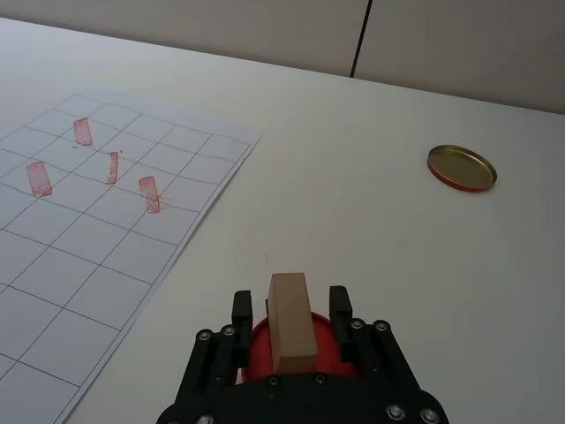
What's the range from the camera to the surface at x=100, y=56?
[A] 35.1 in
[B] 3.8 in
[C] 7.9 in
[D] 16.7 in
D
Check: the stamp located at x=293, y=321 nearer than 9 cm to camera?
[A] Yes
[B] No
B
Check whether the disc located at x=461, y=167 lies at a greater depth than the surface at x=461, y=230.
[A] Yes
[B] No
A
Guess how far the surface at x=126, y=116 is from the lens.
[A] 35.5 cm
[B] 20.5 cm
A
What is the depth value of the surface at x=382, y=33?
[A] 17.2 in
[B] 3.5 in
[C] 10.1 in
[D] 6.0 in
A
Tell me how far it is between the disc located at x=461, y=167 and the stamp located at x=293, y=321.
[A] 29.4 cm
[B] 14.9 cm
A
